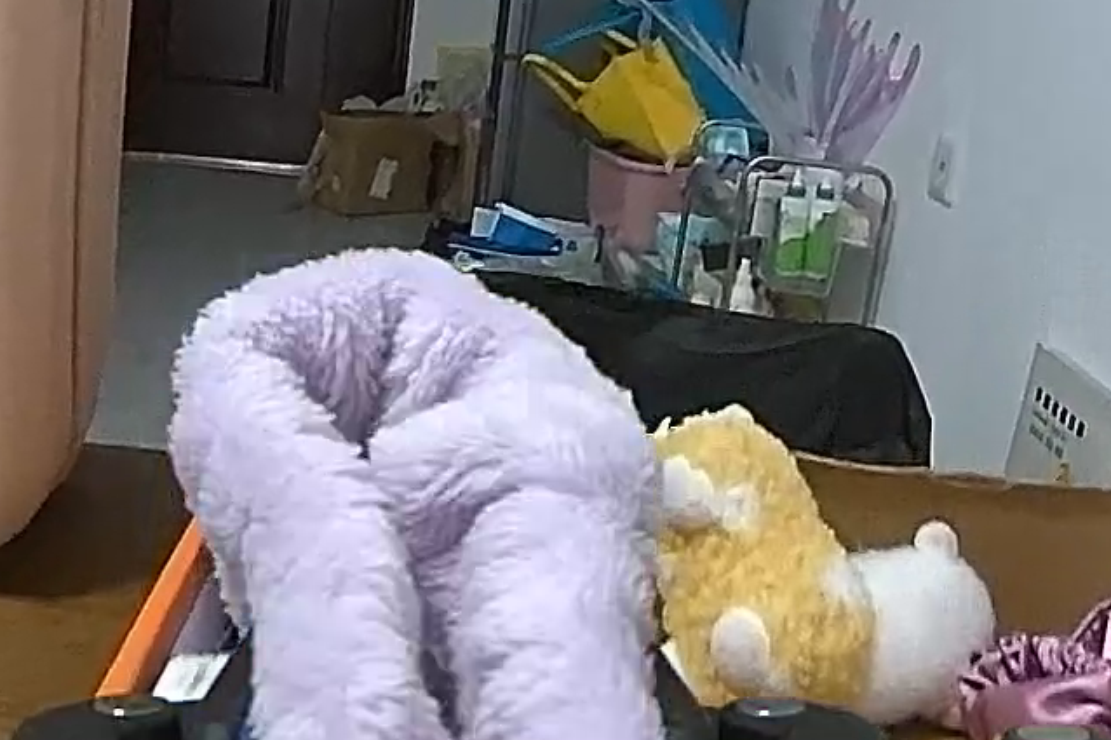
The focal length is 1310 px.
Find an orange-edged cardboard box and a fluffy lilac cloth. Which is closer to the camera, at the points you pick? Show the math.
Orange-edged cardboard box: at (1056, 551), depth ~ 42.1 cm
Fluffy lilac cloth: at (418, 488), depth ~ 12.9 cm
Comparison: 12.9 < 42.1
Closer to the camera: fluffy lilac cloth
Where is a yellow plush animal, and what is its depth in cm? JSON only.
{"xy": [767, 606], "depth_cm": 34.8}
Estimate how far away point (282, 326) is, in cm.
15.1
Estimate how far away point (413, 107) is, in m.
4.383
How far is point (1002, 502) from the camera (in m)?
0.416
